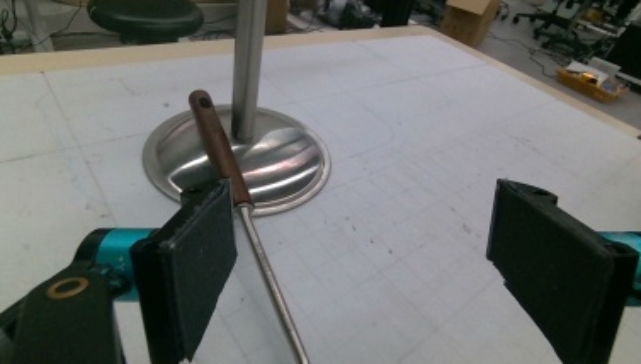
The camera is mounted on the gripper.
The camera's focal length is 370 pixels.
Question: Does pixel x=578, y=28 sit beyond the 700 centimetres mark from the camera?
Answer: No

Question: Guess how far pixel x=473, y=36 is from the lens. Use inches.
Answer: Around 108.1 inches.

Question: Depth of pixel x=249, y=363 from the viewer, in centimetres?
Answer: Somewhere near 18.2 centimetres.

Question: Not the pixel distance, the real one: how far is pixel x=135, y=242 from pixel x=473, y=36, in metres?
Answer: Estimated: 3.130 metres.

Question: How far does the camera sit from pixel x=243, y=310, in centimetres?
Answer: Around 20.2 centimetres.

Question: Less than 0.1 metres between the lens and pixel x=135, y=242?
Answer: Yes

